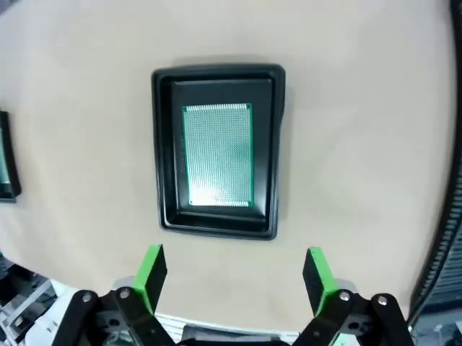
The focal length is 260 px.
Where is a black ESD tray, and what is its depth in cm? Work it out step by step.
Location: (257, 84)
Edges: (218, 65), (218, 236)
Apparent size = 236 - 65 = 171 px
Actual size ~ 18.8 cm
Depth = focal length * actual size / apparent size = 260 * 18.8 / 171 = 28.6 cm
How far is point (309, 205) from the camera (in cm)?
29.3
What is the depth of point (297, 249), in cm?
31.3
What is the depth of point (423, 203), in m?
0.263
